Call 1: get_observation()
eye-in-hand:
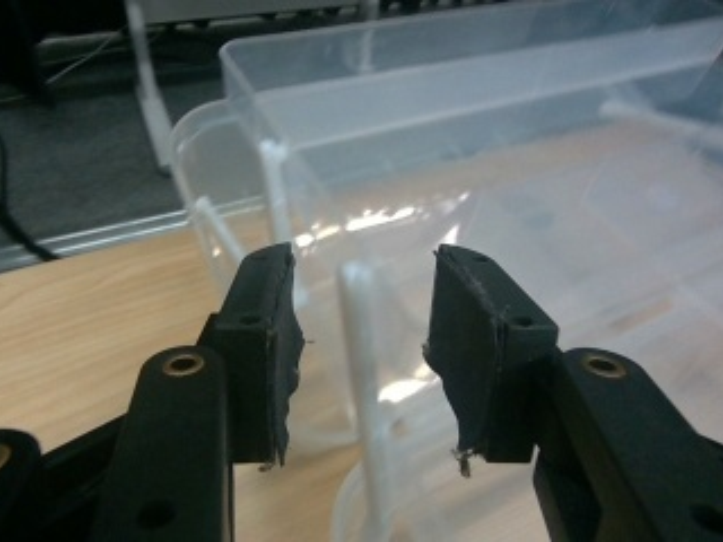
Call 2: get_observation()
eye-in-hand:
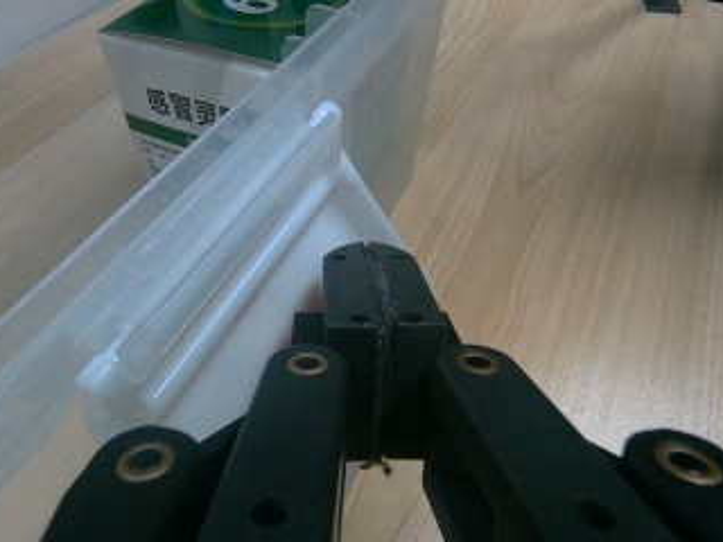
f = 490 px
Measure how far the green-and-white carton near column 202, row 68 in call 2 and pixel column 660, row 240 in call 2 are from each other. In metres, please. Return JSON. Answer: {"estimate_m": 0.186}
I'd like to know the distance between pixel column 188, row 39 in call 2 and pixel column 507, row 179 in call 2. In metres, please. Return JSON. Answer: {"estimate_m": 0.148}
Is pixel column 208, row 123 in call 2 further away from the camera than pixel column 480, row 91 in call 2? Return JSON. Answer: {"estimate": false}
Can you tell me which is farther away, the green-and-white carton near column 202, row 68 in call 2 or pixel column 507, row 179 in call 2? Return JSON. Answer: {"estimate": "pixel column 507, row 179 in call 2"}
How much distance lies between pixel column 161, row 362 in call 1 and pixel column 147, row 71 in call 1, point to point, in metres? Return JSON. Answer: {"estimate_m": 1.602}
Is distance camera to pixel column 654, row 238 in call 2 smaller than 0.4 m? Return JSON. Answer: {"estimate": true}
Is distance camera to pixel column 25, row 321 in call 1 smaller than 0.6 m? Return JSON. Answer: {"estimate": true}
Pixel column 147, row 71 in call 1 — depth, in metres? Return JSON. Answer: {"estimate_m": 1.418}
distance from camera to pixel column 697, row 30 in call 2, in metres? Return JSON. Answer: {"estimate_m": 0.324}
